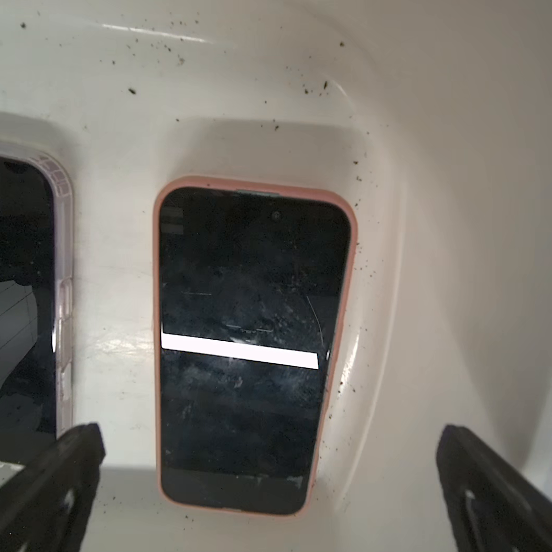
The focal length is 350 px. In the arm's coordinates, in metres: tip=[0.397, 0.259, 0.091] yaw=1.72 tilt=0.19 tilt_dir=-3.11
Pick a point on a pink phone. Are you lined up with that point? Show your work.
Pink phone: at (249, 349)
Spot straight below the gripper: (271, 340)
Offset right in the picture ≈ -0.010 m
Offset up in the picture ≈ -0.004 m
Picture right, in the arm's axes = (cos(yaw), sin(yaw)) = (cos(1.72), sin(1.72)) = (-0.149, 0.989)
Picture up, in the arm's axes = (-sin(yaw), cos(yaw)) = (-0.989, -0.149)
Move = offset right × picture right + offset up × picture up = -0.010 × (-0.149, 0.989) + (-0.004) × (-0.989, -0.149) = (0.005, -0.009) m
Goal = tip + move = (0.397, 0.259) + (0.005, -0.009) = (0.402, 0.250) m
Length of the move = √(0.005² + (-0.009)²) = 0.010 m
Lined up (within 0.02 m)? 0.010 < 0.02, so yes
